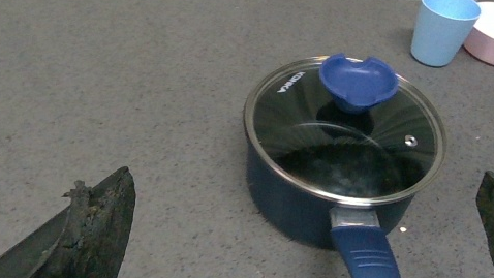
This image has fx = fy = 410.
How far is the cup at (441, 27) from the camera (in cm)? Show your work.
Actual size: about 6.5 cm
Edge pixels: (416, 22), (468, 34)
Size in pixels = sqrt((468 - 416)^2 + (34 - 22)^2) = 53 px
Distance from the camera = focal length * actual size / size in pixels = 410 * 6.5 / 53 = 50.3 cm
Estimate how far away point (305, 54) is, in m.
0.57
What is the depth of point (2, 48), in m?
0.53
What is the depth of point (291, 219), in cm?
33.4
